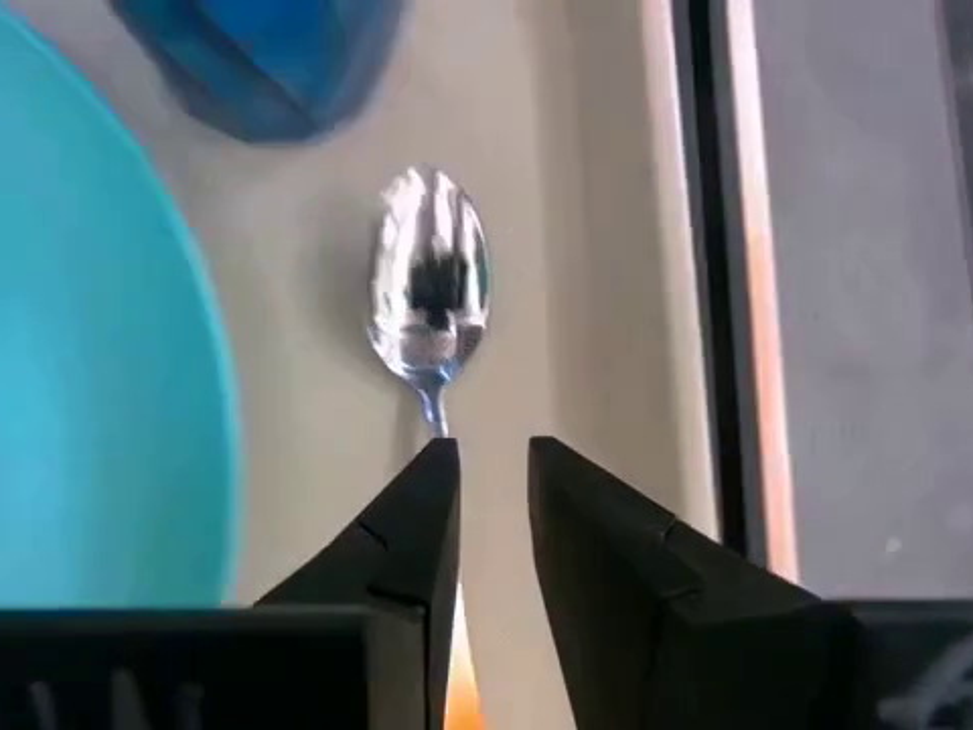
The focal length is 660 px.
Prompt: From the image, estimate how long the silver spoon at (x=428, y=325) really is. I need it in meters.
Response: approx. 0.058 m

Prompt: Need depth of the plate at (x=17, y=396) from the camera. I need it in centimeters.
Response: approx. 15.1 cm

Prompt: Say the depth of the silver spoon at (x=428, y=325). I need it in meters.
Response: approx. 0.159 m

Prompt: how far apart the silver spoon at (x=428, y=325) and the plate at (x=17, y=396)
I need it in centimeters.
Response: approx. 9.7 cm

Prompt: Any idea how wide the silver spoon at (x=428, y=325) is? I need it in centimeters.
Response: approx. 2.8 cm

